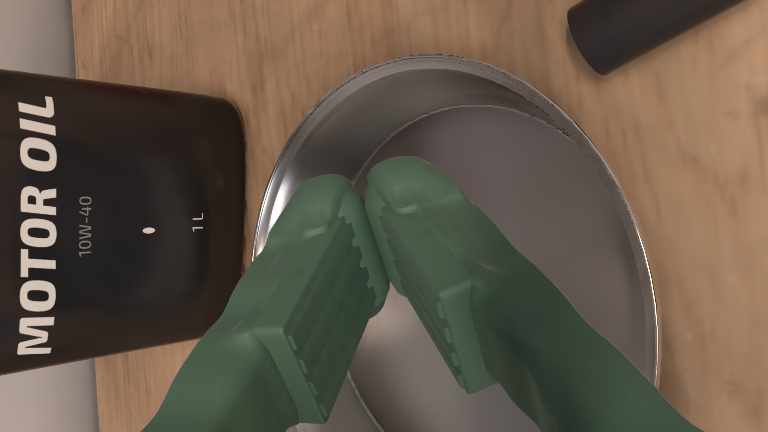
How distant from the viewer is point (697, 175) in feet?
0.588

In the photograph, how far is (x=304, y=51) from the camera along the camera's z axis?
0.286 metres

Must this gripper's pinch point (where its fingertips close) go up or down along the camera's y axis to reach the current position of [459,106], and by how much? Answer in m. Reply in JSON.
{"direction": "up", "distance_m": 0.037}

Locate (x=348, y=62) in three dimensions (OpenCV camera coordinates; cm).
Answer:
(-1.4, -6.2, 26.9)

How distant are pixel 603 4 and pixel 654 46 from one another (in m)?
0.018

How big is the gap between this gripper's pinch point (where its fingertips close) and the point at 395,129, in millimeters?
104

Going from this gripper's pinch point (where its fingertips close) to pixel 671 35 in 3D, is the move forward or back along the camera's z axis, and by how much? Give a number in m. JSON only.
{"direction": "forward", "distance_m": 0.036}

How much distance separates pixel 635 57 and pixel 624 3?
0.016 metres

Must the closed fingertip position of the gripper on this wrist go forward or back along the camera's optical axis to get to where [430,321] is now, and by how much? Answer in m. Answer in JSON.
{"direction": "back", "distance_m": 0.027}

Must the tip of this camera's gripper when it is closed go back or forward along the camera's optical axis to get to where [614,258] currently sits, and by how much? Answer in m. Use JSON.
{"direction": "forward", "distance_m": 0.047}

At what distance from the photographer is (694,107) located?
0.588 ft

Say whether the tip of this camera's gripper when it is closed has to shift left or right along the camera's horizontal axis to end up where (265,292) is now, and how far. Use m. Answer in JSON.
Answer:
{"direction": "left", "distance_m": 0.018}

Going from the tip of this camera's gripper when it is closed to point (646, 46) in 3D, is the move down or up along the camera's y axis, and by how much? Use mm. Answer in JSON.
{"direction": "up", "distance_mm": 47}

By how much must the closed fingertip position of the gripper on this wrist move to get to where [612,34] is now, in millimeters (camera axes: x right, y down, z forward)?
(62, -49, 39)

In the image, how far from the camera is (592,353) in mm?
79

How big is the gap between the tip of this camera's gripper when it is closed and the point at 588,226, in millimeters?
79

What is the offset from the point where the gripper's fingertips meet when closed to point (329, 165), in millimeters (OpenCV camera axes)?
(-18, -20, 106)

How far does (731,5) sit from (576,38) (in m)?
0.038

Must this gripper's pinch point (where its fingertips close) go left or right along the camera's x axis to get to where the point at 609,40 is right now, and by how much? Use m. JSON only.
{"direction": "right", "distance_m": 0.061}

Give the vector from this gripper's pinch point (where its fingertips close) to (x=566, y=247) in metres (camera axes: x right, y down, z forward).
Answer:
(0.054, 0.008, 0.057)
